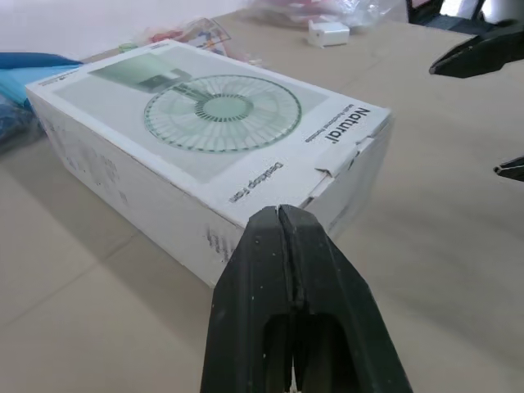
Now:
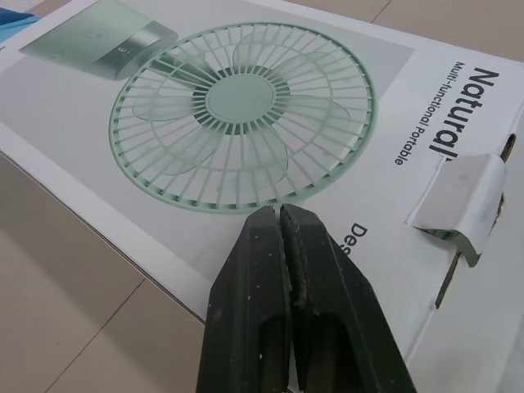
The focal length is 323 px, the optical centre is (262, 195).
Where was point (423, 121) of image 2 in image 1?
[325, 126]
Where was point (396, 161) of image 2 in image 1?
[306, 141]
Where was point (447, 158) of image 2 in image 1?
[333, 141]
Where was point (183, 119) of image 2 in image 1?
[188, 114]
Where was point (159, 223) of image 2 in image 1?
[167, 153]
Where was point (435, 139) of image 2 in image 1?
[329, 134]
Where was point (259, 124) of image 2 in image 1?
[233, 119]
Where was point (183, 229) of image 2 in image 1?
[181, 157]
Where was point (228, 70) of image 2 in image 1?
[219, 94]
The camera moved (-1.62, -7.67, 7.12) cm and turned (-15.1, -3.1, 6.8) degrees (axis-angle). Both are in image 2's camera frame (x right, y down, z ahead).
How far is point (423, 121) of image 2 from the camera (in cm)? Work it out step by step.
In image 1: (325, 126)
Lens distortion: small
Corrected for the turn = (325, 126) rotated by (15.1, 3.1, -6.8) degrees = (336, 19)
Disparity in y = 19 - 121 = -102 px
Pixels from centre = 19 - 195 = -176 px
Depth = (focal length × move down - pixels from centre × move ahead) / disparity = (323 × (-7.67) - (-176) × 7.12) / (-102) = (-2477.41 - (-1253.12)) / (-102) = -1224.29 / (-102) = 12.0 cm
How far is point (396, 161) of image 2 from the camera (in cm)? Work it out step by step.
In image 1: (306, 141)
Lens distortion: small
Corrected for the turn = (306, 141) rotated by (15.1, 3.1, -6.8) degrees = (316, 40)
Disparity in y = 40 - 161 = -121 px
Pixels from centre = 40 - 195 = -155 px
Depth = (focal length × move down - pixels from centre × move ahead) / disparity = (323 × (-7.67) - (-155) × 7.12) / (-121) = (-2477.41 - (-1103.6)) / (-121) = -1373.81 / (-121) = 11.4 cm
